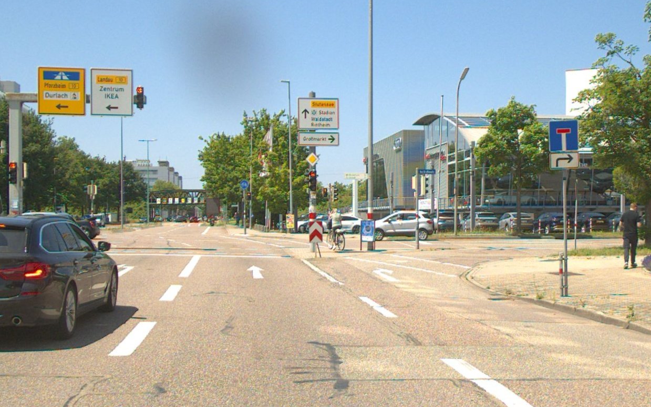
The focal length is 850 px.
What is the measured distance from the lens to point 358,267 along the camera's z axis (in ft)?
83.7

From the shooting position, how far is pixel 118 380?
8.12 m

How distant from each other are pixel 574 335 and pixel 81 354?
253 inches

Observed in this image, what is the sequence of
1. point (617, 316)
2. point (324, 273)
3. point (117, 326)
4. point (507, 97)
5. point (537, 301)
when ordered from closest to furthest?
point (117, 326) < point (617, 316) < point (537, 301) < point (324, 273) < point (507, 97)

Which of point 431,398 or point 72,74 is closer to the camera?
point 431,398

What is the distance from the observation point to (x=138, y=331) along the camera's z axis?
11.4 m

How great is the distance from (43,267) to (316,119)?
25869 millimetres

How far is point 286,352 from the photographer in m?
9.78

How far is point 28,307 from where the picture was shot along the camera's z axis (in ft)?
31.0

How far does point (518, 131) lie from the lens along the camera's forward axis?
5167 cm

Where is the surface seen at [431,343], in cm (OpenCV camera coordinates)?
(134, 169, 1064)

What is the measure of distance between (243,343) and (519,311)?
5941mm

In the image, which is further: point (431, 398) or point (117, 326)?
point (117, 326)

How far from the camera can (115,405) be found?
7.00 metres

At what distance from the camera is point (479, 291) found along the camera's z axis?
62.6 feet

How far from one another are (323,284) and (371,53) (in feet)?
64.1

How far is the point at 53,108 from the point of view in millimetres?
34307

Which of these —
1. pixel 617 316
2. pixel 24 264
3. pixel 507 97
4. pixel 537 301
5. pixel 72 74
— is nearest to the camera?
pixel 24 264

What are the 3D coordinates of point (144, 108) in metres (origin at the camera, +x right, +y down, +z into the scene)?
(-7.21, -3.62, 34.58)

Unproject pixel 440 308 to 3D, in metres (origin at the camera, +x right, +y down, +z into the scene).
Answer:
(2.00, 1.74, 14.71)

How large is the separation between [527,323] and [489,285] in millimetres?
7763

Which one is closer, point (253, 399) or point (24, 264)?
point (253, 399)

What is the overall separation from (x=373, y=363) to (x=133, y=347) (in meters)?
2.90
